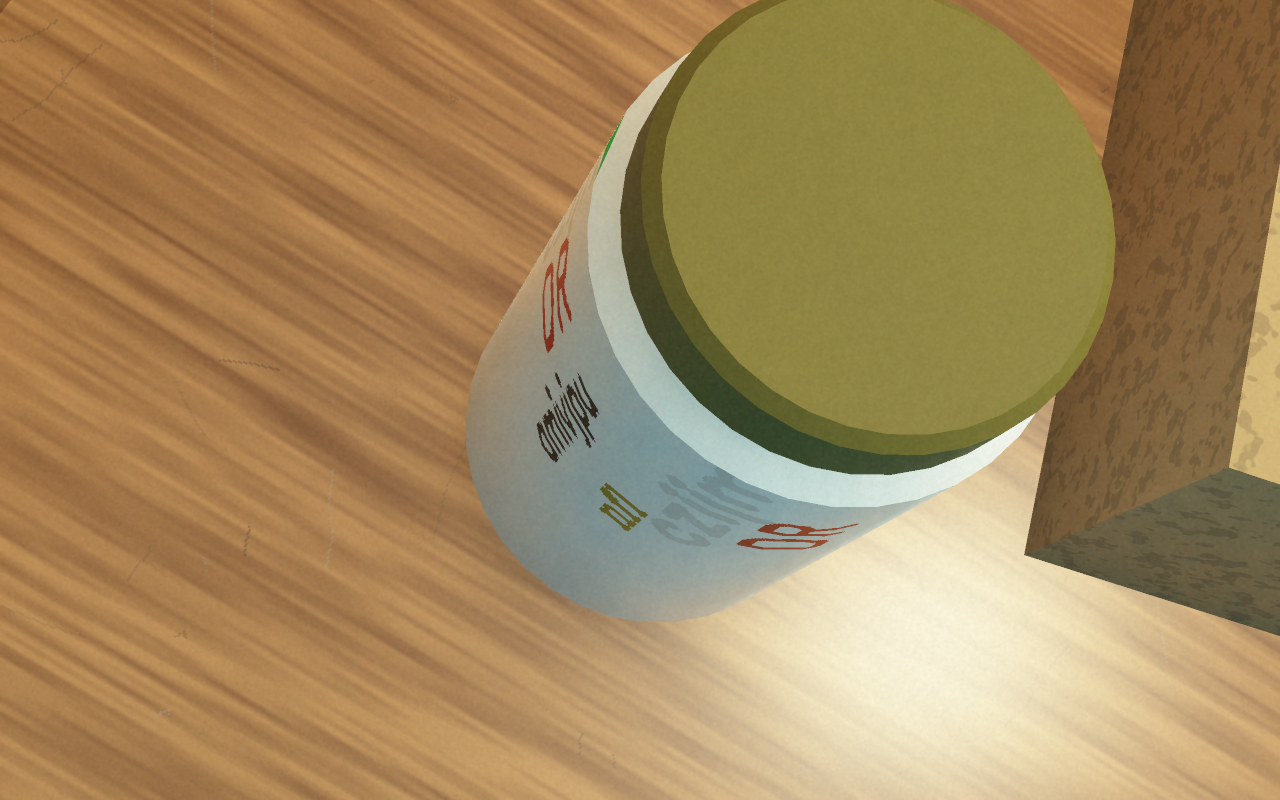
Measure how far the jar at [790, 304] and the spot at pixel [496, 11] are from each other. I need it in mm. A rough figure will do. 159
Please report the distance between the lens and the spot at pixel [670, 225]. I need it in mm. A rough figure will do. 238
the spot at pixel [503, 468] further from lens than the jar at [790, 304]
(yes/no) yes
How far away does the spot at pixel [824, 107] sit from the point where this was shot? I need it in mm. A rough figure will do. 247
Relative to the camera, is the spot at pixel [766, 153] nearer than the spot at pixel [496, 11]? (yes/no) yes
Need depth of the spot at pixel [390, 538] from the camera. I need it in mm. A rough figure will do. 350
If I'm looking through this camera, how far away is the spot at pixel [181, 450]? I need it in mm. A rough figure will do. 345
